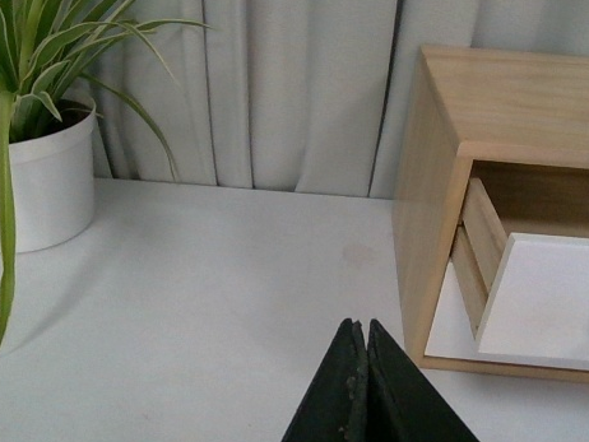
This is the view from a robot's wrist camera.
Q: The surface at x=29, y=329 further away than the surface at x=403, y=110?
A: no
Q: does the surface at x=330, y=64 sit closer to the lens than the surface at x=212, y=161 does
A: yes
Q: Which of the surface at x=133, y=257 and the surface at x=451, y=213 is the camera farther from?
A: the surface at x=133, y=257
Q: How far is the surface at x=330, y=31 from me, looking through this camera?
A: roughly 0.560 m
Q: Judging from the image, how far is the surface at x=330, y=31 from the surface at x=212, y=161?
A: roughly 0.229 m
